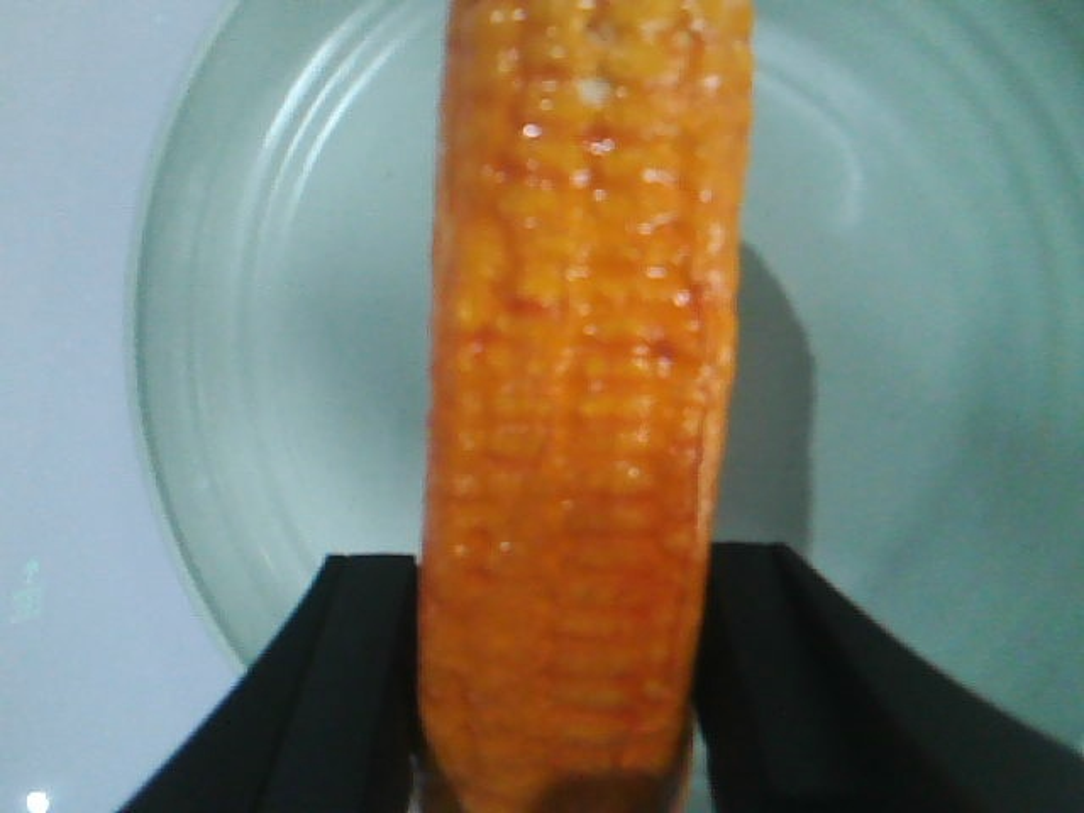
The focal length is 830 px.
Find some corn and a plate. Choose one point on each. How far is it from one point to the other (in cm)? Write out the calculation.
Corn: pixel (597, 126), depth ≈ 8.8 cm
Plate: pixel (908, 432), depth ≈ 15.0 cm
Difference in the image plane ≈ 7.0 cm
Depth difference = 15.0 − 8.8 = 6.2 cm
Total distance = √(difference in the image plane² + depth difference²) = √(7.0² + 6.2²) = 9.4 cm
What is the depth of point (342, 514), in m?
0.190
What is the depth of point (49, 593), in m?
0.230
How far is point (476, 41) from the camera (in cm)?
9.0
